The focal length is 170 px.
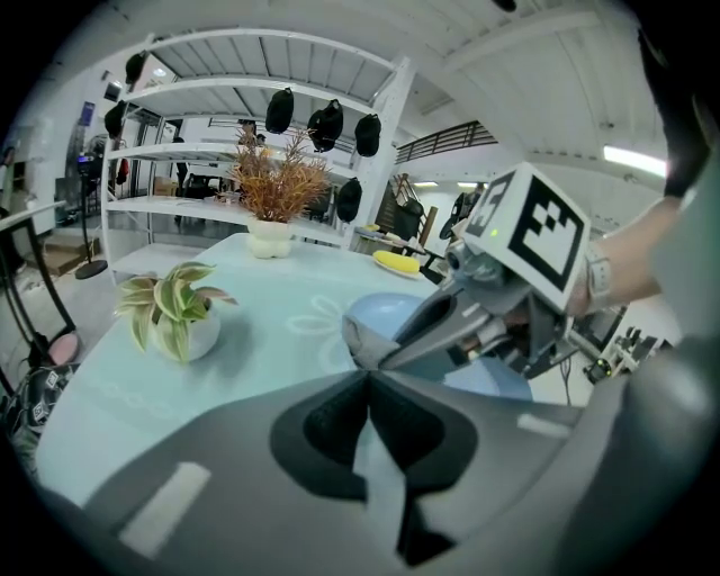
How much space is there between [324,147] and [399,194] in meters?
5.042

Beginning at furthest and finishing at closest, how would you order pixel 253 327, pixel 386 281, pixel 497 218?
pixel 386 281
pixel 253 327
pixel 497 218

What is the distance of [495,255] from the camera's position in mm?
78

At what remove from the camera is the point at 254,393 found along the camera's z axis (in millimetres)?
108

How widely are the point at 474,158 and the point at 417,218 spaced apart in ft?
10.492

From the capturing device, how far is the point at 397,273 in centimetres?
53.5

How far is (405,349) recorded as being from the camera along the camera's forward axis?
0.433ft

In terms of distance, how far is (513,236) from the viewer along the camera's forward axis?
6.9 cm

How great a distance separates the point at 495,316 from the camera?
0.087 m

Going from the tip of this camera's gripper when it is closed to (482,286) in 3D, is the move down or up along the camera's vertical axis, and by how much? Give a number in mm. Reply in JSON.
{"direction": "up", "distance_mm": 54}

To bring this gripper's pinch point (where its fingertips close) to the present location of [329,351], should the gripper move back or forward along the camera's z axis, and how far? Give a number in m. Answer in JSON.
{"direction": "forward", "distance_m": 0.066}

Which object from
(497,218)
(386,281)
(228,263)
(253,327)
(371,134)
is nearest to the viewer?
(497,218)

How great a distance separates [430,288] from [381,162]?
4.262 ft

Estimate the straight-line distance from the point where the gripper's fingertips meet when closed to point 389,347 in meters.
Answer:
0.038

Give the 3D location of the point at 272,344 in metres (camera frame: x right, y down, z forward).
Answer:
(-0.094, 0.060, 0.158)

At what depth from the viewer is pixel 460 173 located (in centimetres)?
363.7

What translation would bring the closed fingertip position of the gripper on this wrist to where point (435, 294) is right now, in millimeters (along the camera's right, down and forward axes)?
(69, -45, 62)

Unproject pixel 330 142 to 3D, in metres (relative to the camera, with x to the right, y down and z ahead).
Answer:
(-0.186, -0.797, 0.761)

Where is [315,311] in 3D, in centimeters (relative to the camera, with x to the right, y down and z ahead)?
(-6.8, 3.5, 23.3)

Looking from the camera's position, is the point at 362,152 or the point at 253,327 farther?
the point at 362,152

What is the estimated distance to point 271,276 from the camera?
283mm

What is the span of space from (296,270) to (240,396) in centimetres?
26.8

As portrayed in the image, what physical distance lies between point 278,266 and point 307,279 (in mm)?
78

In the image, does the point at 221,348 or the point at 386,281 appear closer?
the point at 221,348

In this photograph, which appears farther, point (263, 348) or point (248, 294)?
point (248, 294)

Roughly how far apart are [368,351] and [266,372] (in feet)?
0.305

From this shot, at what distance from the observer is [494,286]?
100mm
